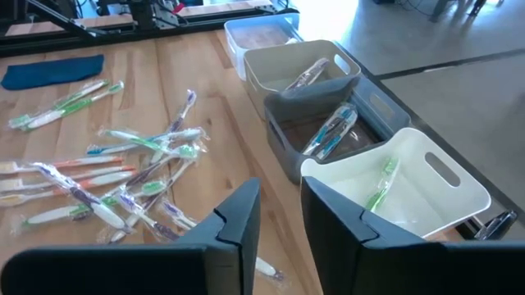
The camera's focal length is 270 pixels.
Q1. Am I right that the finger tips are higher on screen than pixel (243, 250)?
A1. Yes.

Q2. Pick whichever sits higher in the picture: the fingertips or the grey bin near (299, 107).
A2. The grey bin near (299, 107).

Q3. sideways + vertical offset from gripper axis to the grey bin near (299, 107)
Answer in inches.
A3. Right 2.2in and down 1.9in.

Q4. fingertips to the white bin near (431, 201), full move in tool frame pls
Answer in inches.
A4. Right 9.2in, down 6.1in and forward 9.2in.

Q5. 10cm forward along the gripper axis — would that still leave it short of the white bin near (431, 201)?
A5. Yes.

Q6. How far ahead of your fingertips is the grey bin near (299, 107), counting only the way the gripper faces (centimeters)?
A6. 36.7cm.

